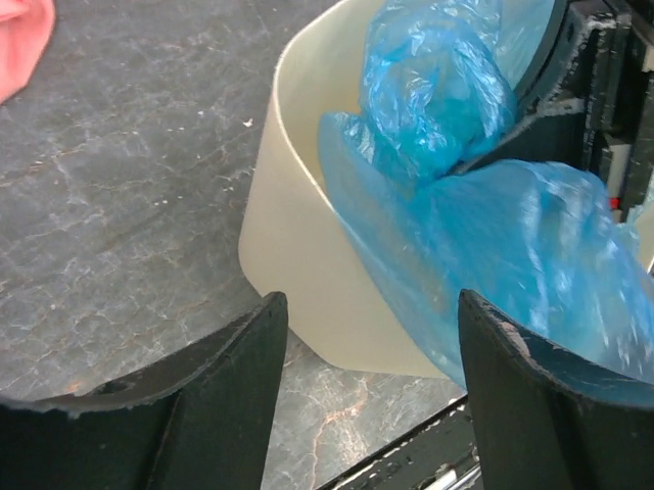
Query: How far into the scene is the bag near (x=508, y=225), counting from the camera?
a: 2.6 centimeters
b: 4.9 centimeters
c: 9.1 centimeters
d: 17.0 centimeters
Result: d: 17.0 centimeters
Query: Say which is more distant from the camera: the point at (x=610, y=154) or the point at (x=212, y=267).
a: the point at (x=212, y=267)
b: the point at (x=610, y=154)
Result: a: the point at (x=212, y=267)
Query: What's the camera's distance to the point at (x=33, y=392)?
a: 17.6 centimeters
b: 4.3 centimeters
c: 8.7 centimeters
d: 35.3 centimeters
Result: d: 35.3 centimeters
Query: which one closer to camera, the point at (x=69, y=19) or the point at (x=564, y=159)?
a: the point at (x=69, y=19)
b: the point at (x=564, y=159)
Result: b: the point at (x=564, y=159)
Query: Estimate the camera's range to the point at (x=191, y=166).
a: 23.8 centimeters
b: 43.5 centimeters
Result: b: 43.5 centimeters
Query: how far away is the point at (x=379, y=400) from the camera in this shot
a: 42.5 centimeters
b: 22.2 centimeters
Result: a: 42.5 centimeters
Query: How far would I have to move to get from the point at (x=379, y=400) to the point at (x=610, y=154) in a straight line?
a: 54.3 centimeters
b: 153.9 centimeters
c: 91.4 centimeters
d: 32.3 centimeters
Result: d: 32.3 centimeters
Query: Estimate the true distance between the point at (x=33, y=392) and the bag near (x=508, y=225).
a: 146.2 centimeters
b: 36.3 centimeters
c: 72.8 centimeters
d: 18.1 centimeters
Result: b: 36.3 centimeters
